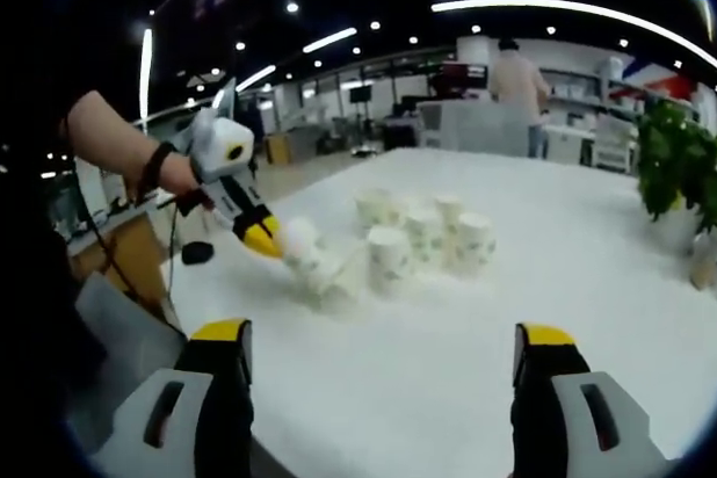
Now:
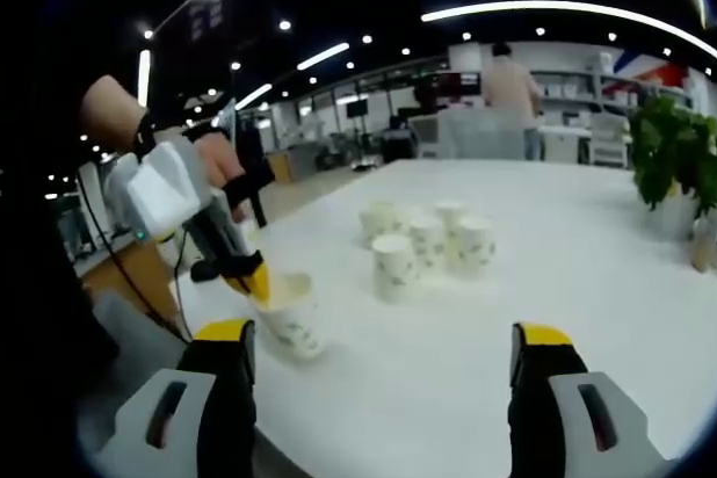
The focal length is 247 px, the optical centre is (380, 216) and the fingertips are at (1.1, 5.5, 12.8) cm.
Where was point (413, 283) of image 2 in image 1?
[408, 278]
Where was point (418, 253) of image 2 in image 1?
[414, 247]
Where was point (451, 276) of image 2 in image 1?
[448, 273]
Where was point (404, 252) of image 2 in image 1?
[400, 245]
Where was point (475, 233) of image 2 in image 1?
[474, 231]
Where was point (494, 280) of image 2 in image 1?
[492, 279]
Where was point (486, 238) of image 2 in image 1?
[486, 236]
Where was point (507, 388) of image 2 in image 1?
[510, 387]
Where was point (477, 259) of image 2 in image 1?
[475, 257]
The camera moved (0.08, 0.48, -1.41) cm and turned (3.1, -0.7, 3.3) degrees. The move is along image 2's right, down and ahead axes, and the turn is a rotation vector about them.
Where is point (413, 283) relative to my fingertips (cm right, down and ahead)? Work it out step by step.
In image 1: (408, 278)
Lens distortion: small
Corrected for the turn = (408, 278) rotated by (-3.1, 0.7, -3.3) degrees = (415, 291)
Shift in y = 291 − 283 = 8 px, too small to triangulate
Depth by eye ≈ 32.1 cm
Right of the camera ≈ 4.5 cm
Down from the camera ≈ 9.0 cm
Offset = (right, down, depth) − fingertips = (4.5, 9.0, 32.1) − (1.1, 5.5, 12.8) = (3.4, 3.5, 19.3) cm
Between the fingers? no
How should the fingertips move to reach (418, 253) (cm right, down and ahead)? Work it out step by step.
In image 1: (414, 247)
Lens distortion: small
Corrected for the turn = (414, 247) rotated by (-3.1, 0.7, -3.3) degrees = (420, 259)
Shift in y = 259 − 253 = 6 px, too small to triangulate
Depth by eye ≈ 36.0 cm
Right of the camera = (x − centre x) × depth ÷ focal length = (418 − 380) × 36.0 ÷ 247 = 5.5 cm
Down from the camera = (y − centre y) × depth ÷ focal length = (253 − 216) × 36.0 ÷ 247 = 5.4 cm
Offset = (right, down, depth) − fingertips = (5.5, 5.4, 36.0) − (1.1, 5.5, 12.8) = (4.4, -0.1, 23.2) cm
Between the fingers? no
